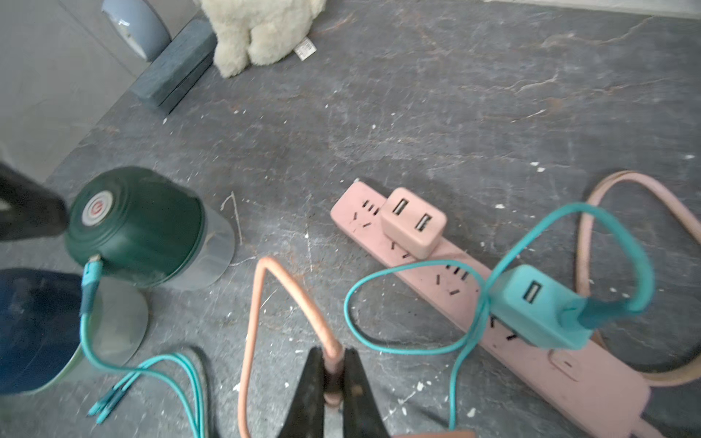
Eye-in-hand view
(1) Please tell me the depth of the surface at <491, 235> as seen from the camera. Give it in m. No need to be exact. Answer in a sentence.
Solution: The surface at <491, 235> has a depth from the camera of 0.22 metres.
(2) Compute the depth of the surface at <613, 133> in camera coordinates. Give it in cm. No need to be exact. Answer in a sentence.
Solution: The distance from the camera to the surface at <613, 133> is 23 centimetres.
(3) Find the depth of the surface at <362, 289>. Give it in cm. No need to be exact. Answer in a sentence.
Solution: From where the picture was taken, the surface at <362, 289> is about 23 centimetres away.
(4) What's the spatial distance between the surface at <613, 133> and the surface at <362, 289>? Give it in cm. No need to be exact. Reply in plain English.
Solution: Straight-line distance, the surface at <613, 133> to the surface at <362, 289>: 27 centimetres.
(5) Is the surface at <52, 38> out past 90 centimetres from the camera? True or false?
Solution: false
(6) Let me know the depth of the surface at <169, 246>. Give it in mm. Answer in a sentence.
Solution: The surface at <169, 246> is at a depth of 193 millimetres.
